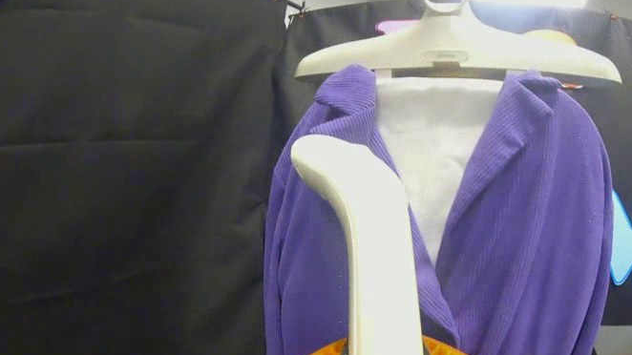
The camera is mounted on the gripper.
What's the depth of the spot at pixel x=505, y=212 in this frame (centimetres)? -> 21.8 centimetres from the camera.
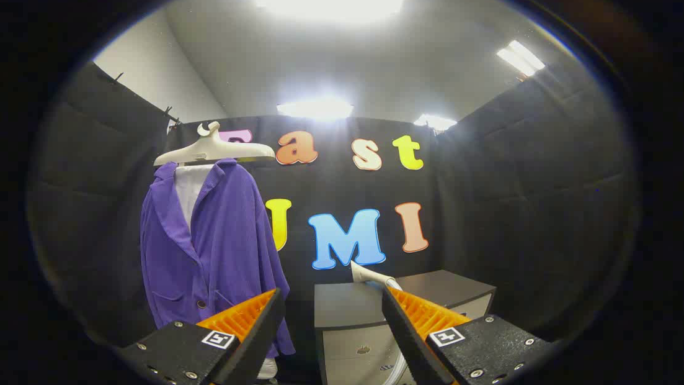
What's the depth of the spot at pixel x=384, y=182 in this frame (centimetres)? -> 110.5 centimetres from the camera.
